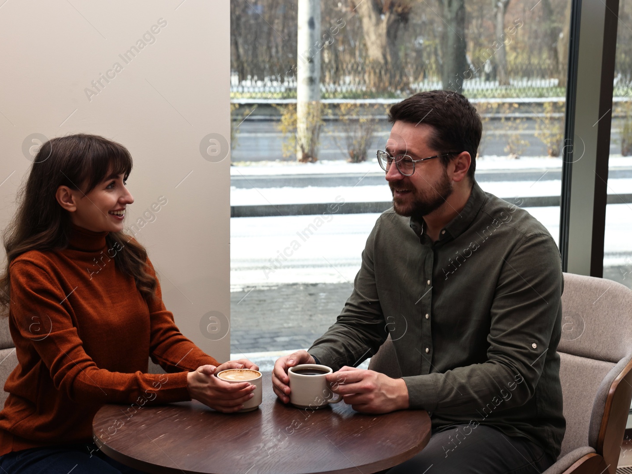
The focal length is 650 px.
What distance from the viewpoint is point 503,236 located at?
184 cm

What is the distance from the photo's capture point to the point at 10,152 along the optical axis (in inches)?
83.9

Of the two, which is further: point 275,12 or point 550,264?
point 275,12

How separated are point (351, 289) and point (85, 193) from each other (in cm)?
140

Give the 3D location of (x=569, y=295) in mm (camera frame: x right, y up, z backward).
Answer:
(844, -194, -2175)

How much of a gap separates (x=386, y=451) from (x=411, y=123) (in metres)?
0.97

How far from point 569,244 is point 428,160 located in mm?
1393

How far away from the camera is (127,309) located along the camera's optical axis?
185 cm

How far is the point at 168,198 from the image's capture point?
2293 mm

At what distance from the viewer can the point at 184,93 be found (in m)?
2.26

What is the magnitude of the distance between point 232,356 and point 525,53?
184cm

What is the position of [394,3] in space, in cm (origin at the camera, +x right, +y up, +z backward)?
(33, 97, -270)

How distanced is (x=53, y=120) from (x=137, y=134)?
0.27 metres

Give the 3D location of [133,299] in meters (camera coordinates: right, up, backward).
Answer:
(-0.54, -0.18, -1.89)

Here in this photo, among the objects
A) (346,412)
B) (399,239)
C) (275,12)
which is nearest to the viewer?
(346,412)

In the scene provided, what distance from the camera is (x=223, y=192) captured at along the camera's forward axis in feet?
7.69

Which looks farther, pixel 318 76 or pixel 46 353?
pixel 318 76

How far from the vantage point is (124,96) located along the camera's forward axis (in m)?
2.20

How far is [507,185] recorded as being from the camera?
2975mm

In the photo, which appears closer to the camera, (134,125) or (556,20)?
(134,125)

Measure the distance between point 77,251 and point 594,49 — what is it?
224 centimetres

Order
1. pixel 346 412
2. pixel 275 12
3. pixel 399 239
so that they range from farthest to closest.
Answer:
pixel 275 12 > pixel 399 239 > pixel 346 412

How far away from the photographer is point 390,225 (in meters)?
2.13
